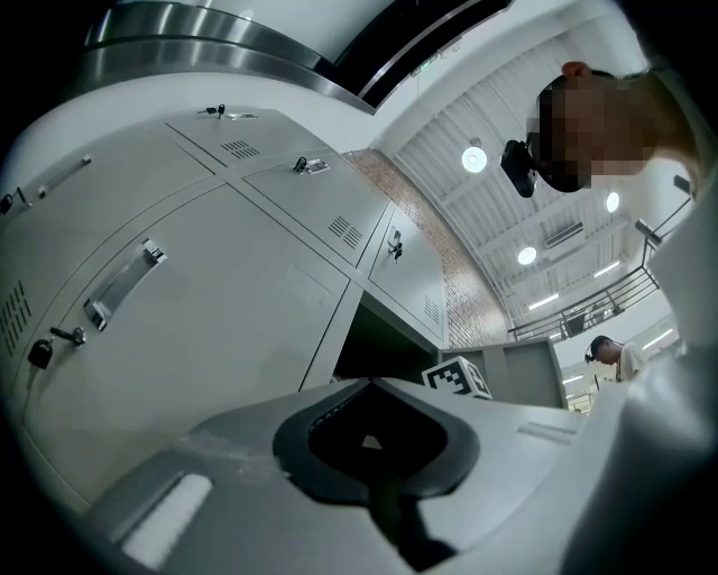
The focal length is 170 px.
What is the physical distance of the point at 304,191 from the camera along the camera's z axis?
301mm

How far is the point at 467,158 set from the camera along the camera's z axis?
2387 mm

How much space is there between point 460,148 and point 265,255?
14.627 ft

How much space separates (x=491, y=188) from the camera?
2.93 m

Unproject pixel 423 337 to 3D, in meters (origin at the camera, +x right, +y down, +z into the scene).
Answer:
(0.133, 0.103, 0.343)

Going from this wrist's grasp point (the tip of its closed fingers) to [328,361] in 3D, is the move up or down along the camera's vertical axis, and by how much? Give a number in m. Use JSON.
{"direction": "down", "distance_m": 0.033}

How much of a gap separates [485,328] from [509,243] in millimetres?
3121

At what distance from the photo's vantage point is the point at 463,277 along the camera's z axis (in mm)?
2303

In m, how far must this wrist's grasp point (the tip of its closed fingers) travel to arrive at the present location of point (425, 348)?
0.30

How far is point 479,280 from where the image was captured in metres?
3.17

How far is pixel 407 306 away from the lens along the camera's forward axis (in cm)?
35.1

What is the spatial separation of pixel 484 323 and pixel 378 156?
3.22 metres

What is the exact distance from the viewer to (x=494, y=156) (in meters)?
2.46

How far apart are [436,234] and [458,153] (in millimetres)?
2352

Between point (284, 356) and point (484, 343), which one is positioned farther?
point (484, 343)

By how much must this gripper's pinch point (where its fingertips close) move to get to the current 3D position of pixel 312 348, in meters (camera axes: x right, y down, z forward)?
(-0.065, 0.016, 0.079)

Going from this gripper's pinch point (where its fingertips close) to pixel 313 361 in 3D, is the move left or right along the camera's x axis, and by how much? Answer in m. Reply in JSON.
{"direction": "left", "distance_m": 0.063}

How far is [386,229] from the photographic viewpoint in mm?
445

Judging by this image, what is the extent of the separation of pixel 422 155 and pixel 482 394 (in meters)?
4.37

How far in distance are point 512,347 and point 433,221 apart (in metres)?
2.75

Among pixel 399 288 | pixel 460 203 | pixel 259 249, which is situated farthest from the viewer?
pixel 460 203

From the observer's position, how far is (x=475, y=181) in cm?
292.9

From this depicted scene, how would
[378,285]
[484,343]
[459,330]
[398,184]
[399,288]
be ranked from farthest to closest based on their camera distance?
[398,184]
[484,343]
[459,330]
[399,288]
[378,285]

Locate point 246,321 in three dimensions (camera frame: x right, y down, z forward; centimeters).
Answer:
(-11.9, 3.3, 15.4)

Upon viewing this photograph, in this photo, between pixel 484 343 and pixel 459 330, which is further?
pixel 484 343

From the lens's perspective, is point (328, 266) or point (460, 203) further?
point (460, 203)

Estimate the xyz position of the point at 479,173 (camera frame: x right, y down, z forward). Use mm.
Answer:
(2548, -2497, 2782)
